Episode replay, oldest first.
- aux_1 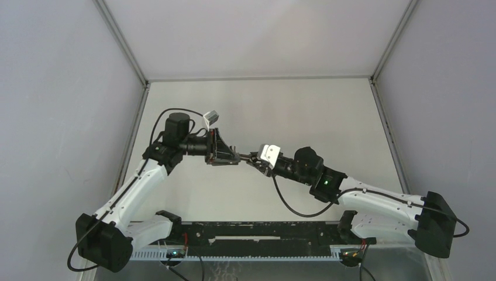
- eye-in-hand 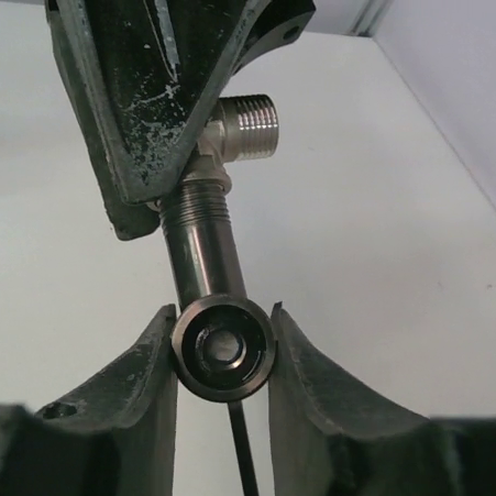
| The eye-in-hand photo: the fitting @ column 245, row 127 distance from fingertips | 6 cm |
